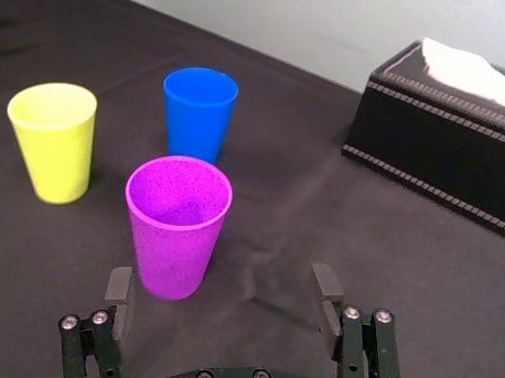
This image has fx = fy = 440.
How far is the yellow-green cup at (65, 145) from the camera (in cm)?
35.3
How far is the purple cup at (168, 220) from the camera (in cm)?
29.1
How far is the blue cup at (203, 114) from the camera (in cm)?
37.2
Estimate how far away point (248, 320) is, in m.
0.287
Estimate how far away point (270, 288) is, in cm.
30.9
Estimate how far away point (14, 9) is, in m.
0.684
